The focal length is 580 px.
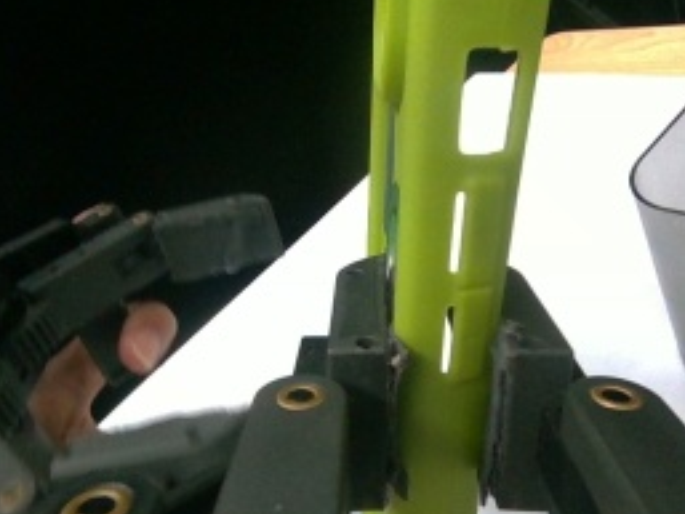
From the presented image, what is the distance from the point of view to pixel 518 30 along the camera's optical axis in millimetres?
65

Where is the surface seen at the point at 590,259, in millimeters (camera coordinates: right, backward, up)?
(133, -306, -1)

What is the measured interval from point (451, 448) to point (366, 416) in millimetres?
16

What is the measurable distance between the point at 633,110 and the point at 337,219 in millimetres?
229

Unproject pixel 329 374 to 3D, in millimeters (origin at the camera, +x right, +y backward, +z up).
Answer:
(-2, -77, -16)

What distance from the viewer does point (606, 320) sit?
274mm

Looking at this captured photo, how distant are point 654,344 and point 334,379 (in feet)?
0.742

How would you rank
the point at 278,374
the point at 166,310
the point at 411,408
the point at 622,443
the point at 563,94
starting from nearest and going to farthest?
the point at 622,443 < the point at 411,408 < the point at 166,310 < the point at 278,374 < the point at 563,94

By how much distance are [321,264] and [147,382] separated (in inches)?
6.30

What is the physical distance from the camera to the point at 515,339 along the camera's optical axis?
0.076 m

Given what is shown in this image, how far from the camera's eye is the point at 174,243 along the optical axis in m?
0.195

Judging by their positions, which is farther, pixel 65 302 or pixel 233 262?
pixel 233 262

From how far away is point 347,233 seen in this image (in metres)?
0.452

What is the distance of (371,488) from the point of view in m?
0.078

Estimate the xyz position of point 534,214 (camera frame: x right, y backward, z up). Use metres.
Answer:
(0.119, -0.356, 0.026)

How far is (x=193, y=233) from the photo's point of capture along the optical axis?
19.5 centimetres

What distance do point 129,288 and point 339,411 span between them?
0.460ft

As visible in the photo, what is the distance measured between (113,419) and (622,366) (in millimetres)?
352

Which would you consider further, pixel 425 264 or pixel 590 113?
pixel 590 113

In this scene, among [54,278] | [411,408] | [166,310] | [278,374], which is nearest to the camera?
[411,408]

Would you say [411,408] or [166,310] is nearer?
[411,408]

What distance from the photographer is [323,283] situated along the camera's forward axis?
1.376ft

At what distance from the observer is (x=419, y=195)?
2.84 inches
